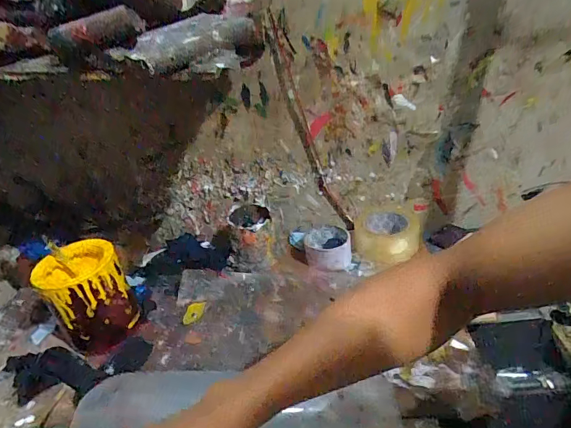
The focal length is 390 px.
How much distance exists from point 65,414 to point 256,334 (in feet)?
0.880

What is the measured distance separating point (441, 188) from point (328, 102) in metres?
0.280

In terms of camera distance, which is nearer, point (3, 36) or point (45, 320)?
point (3, 36)

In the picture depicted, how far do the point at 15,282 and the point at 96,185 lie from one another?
26.4cm

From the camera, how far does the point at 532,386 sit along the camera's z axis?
0.594m

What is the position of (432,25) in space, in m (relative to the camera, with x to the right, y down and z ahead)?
(0.232, -0.297, 0.612)

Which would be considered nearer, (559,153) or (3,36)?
(3,36)

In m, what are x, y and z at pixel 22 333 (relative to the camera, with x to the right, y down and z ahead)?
(-0.440, 0.199, 0.653)

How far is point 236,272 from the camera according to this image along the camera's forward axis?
2.301 ft

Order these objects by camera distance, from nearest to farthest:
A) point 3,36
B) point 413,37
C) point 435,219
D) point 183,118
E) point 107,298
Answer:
point 3,36, point 107,298, point 413,37, point 183,118, point 435,219

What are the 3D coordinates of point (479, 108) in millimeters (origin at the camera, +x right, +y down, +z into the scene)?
(330, -179, 661)

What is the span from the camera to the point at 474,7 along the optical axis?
57.5cm

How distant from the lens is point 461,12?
1.855 feet

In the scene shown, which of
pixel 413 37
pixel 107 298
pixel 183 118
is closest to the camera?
pixel 107 298

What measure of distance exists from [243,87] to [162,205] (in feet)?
0.975

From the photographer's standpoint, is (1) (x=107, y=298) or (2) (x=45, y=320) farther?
(2) (x=45, y=320)

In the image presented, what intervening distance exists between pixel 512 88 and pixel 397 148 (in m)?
0.202

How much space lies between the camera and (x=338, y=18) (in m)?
0.627

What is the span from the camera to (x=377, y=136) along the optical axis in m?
0.720

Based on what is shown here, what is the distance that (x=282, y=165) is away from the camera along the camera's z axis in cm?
75.6

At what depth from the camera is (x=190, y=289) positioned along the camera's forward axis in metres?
0.672

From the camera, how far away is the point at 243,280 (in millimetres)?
687

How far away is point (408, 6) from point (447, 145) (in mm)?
257
